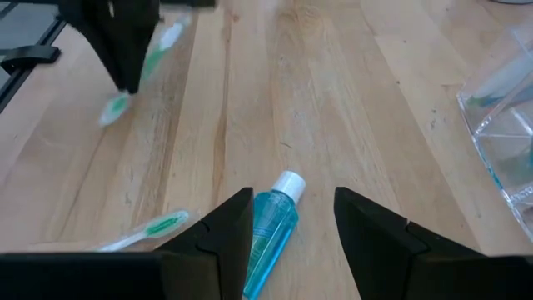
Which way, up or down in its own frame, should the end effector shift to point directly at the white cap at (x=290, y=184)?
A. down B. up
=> A.
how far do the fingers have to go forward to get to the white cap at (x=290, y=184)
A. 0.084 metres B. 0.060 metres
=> A.
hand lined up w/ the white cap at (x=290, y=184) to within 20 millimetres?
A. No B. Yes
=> A.
